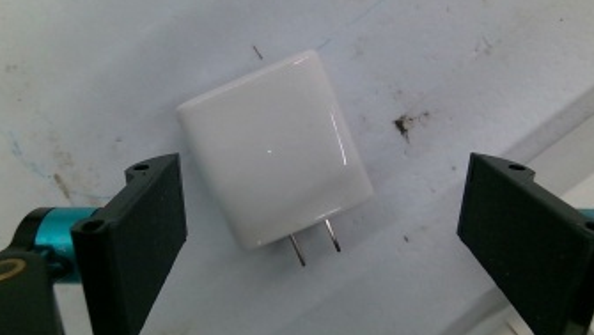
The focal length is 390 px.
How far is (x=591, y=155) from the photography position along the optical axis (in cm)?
13.7

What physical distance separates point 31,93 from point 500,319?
0.186m

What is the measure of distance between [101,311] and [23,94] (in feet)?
0.315

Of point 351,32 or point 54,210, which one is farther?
point 351,32

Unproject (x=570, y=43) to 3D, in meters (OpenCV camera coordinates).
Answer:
(0.095, -0.043, 0.136)

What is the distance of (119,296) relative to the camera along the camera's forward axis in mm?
70

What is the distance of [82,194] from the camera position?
134 millimetres

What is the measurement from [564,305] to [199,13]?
12.7 centimetres

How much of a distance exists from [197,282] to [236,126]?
0.059 metres

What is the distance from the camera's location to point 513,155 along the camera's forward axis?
13.9 centimetres

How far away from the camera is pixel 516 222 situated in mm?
87

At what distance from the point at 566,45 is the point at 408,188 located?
0.242 ft

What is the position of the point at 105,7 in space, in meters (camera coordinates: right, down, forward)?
(-0.064, -0.053, 0.127)

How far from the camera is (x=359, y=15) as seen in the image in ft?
0.430

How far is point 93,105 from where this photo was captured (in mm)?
130

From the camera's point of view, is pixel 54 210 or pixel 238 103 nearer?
pixel 54 210

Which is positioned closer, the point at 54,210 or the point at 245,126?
the point at 54,210

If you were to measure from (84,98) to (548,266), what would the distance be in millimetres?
141

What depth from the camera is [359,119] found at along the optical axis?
0.135 m

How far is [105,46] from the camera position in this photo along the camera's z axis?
0.421ft

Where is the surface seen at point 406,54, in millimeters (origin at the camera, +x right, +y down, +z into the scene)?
(38, -39, 133)
